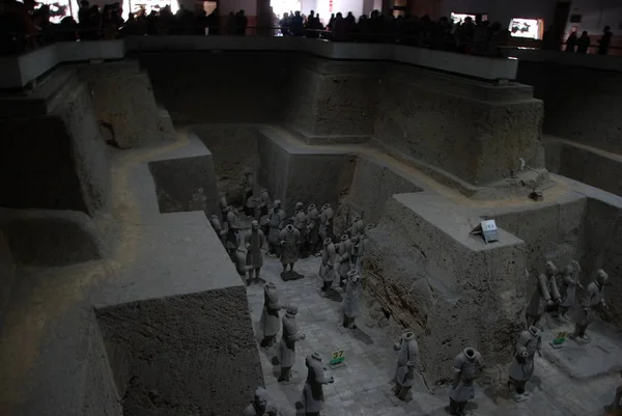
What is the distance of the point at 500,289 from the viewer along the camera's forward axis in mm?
5980

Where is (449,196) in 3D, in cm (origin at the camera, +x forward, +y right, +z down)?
(745, 208, -17)

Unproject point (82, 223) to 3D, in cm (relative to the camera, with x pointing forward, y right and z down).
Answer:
(488, -225, 15)

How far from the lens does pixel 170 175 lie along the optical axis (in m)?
8.23

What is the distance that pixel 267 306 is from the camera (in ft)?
18.9

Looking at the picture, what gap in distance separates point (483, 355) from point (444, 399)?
0.74 meters

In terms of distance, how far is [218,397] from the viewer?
4652 millimetres

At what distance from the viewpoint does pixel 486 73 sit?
7465mm

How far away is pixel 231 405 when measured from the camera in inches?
186

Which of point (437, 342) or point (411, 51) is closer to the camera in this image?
point (437, 342)

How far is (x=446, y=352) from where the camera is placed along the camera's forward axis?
5898 millimetres

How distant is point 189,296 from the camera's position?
4.34 metres

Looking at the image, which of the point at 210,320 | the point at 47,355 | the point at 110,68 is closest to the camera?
the point at 47,355

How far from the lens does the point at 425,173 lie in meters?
8.34

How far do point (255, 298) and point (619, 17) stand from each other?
10.2 m

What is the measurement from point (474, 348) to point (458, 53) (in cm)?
471

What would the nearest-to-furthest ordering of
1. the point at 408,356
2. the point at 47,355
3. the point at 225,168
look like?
the point at 47,355, the point at 408,356, the point at 225,168

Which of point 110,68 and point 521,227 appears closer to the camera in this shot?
point 521,227

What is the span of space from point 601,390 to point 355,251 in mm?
3650

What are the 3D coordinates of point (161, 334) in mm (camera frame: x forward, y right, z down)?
(4336, -1310, 1106)

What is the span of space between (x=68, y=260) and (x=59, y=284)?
385mm

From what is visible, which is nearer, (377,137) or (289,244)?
(289,244)

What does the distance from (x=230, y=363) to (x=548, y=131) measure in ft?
32.4
